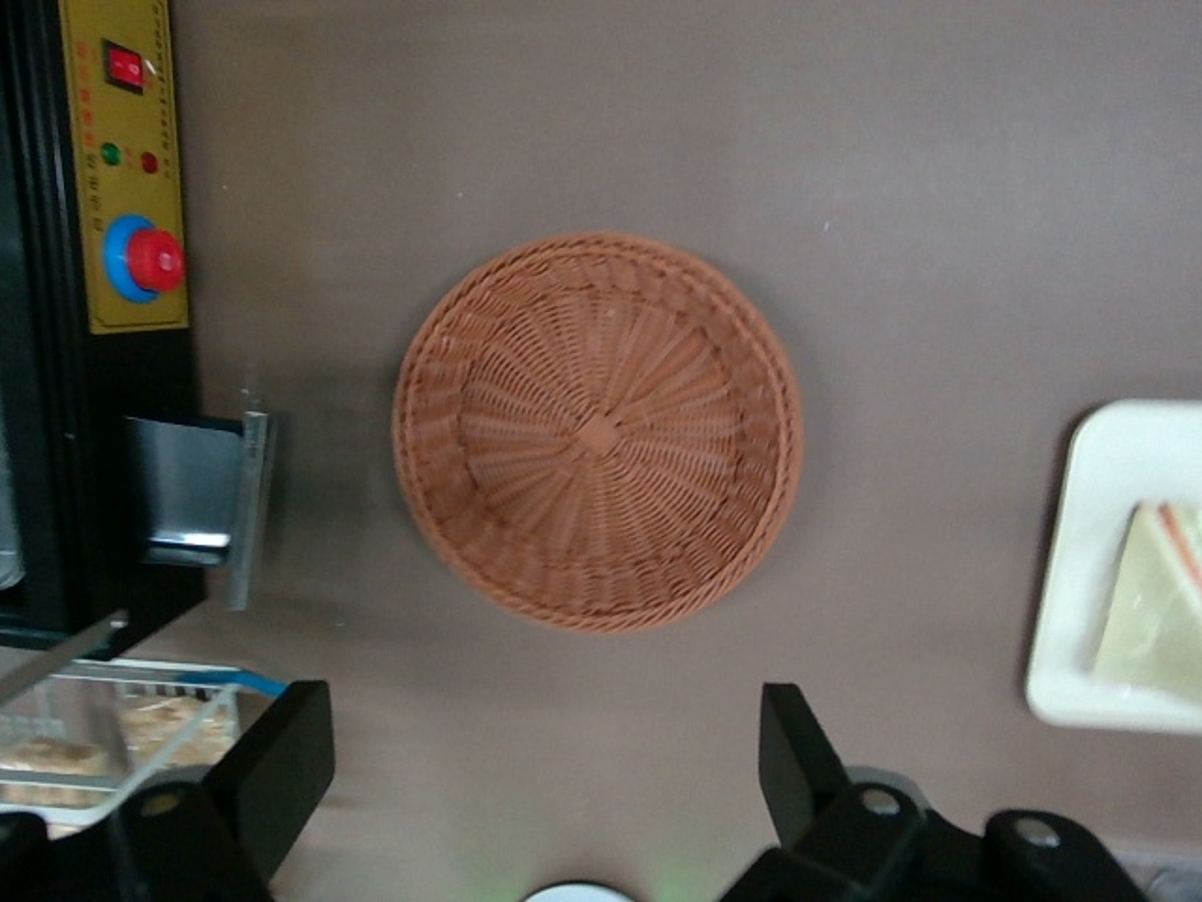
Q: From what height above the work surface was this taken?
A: 55.6 centimetres.
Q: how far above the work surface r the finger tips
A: 41.4 centimetres.
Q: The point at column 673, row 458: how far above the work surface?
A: 1.7 centimetres.
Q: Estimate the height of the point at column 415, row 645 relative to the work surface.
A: 0.0 centimetres.
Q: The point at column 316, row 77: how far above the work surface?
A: 0.0 centimetres.
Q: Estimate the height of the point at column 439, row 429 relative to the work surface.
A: 3.0 centimetres.
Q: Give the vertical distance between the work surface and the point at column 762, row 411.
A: 4.1 centimetres.
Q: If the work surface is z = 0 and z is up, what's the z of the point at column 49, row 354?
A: 14.9 centimetres.
